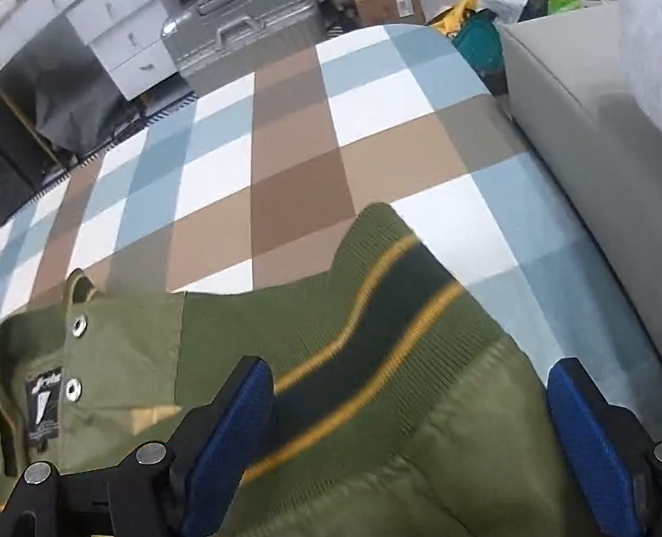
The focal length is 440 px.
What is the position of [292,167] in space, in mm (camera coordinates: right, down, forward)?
(-25, -63, 273)

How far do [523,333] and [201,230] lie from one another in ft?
0.66

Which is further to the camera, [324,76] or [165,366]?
[324,76]

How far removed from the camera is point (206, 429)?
0.284 feet

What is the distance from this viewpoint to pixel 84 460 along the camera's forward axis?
18.0 cm

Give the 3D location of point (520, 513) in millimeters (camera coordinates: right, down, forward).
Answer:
(46, 66, 95)

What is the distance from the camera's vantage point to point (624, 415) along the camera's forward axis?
0.247ft

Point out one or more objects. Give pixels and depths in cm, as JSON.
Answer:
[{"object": "checked blanket", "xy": [294, 152], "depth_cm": 28.1}]

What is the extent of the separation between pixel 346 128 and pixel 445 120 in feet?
0.21

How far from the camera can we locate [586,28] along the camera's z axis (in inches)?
6.65

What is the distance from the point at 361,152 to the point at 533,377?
181 millimetres

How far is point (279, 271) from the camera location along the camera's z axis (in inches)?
8.96

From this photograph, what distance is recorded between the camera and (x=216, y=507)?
0.255 ft

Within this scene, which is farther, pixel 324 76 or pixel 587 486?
pixel 324 76

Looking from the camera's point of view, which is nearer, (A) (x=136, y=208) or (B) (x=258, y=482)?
(B) (x=258, y=482)

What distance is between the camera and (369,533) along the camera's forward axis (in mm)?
115

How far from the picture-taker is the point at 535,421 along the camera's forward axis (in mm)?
102

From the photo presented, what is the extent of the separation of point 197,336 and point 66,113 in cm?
186.1
